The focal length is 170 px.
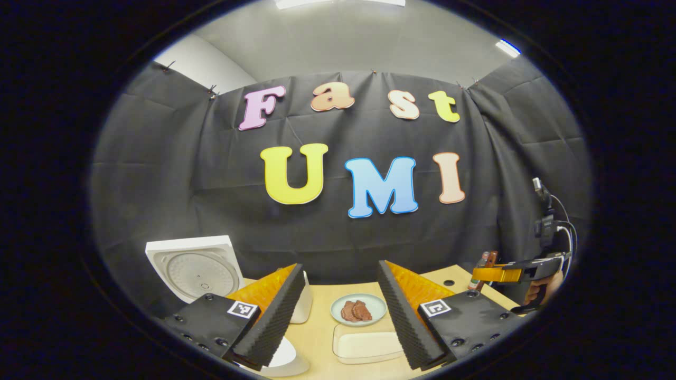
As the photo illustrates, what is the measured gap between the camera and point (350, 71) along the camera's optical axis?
0.877 meters

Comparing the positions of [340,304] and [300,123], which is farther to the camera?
[300,123]

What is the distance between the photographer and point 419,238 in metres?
0.837

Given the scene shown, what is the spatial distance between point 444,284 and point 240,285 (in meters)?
0.855

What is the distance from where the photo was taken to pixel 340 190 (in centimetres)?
86.2

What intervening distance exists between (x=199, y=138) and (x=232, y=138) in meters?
0.310

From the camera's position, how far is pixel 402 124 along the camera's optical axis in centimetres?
86.2

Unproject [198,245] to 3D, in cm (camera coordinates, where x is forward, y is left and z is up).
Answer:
(27.3, 32.4, -14.2)

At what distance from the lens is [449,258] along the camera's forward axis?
2.716 feet

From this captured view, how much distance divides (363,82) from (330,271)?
4.313 feet

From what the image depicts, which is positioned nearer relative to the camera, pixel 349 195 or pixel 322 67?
pixel 349 195

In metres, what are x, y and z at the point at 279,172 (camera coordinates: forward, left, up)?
(0.858, 0.313, 0.116)

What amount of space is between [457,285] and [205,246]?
986mm

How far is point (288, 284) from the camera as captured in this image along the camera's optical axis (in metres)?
0.108

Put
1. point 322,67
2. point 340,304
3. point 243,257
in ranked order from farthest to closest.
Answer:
point 322,67, point 243,257, point 340,304

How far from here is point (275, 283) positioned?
10.8cm

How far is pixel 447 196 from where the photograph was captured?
836 millimetres

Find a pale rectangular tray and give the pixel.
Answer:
(367, 345)
